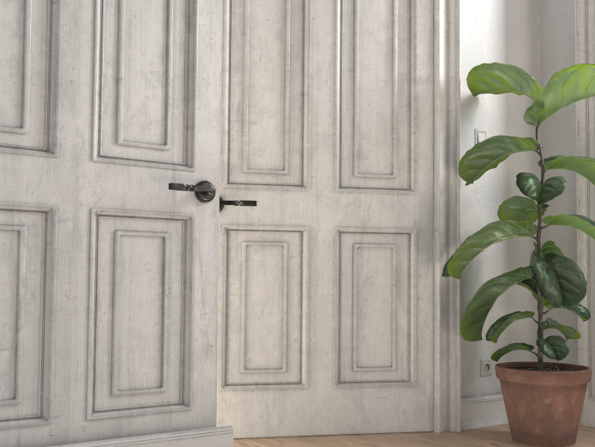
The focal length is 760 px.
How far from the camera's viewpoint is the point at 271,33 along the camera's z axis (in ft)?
11.0

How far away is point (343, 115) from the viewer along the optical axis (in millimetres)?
3382

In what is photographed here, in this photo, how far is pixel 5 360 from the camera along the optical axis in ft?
7.84

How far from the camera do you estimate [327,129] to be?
3.34 metres

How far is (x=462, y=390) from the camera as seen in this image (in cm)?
343

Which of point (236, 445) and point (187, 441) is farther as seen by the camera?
point (236, 445)

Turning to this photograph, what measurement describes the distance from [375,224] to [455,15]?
40.7 inches

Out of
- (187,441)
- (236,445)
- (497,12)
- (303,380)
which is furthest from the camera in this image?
(497,12)

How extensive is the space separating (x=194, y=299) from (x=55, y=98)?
0.83 m

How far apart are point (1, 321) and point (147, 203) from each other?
0.61m

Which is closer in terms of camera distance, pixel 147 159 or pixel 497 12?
pixel 147 159

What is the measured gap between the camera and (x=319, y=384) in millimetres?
3253

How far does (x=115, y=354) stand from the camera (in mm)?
2575

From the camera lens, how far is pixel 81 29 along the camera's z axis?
2.57 metres

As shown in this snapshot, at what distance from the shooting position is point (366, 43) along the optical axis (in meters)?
3.43

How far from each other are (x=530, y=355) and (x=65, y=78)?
250 cm

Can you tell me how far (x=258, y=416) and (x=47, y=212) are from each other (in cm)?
128

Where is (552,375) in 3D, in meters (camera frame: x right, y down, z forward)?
(1.01, 0.60, 2.97)

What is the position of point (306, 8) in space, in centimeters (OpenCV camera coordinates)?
(4, -95, 338)

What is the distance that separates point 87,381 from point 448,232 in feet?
5.64

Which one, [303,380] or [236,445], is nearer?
[236,445]

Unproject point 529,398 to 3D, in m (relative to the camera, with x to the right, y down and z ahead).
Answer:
(0.94, 0.71, 3.03)

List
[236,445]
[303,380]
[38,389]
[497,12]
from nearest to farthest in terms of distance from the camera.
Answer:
[38,389]
[236,445]
[303,380]
[497,12]
